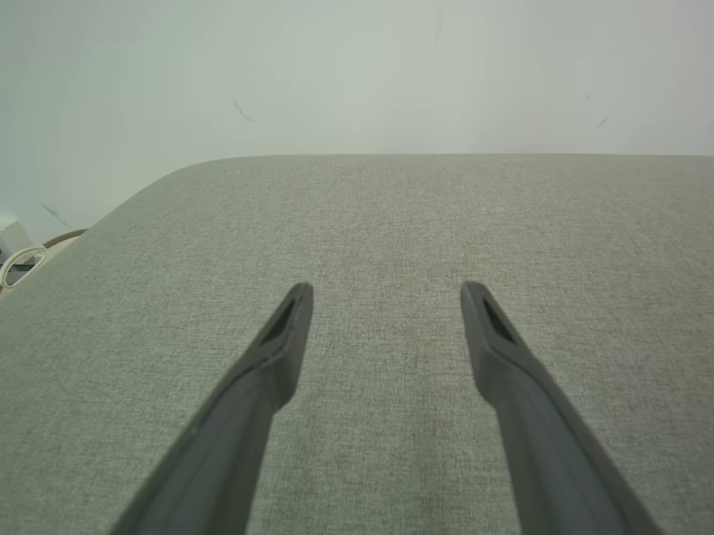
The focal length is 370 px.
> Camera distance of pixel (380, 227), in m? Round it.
Looks like 0.28 meters.
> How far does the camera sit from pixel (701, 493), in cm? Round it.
12 centimeters, roughly.
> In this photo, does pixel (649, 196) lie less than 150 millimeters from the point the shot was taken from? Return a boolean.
false
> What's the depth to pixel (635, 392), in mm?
The depth is 158 millimeters.
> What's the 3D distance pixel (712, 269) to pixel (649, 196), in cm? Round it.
Approximately 10 centimeters.
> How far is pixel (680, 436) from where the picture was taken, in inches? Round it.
6 inches from the camera.
